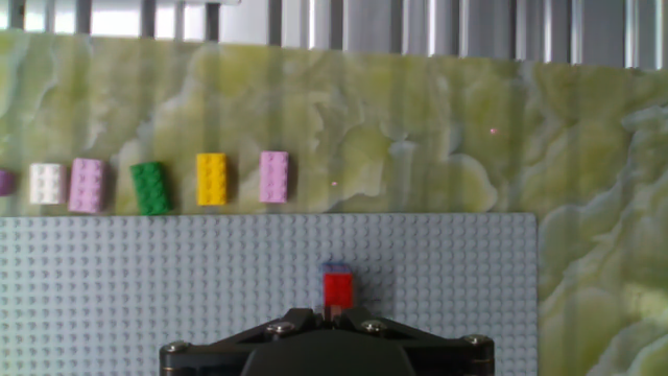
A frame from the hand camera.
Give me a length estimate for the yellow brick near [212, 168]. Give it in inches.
1.2
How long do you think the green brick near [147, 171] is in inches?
1.3
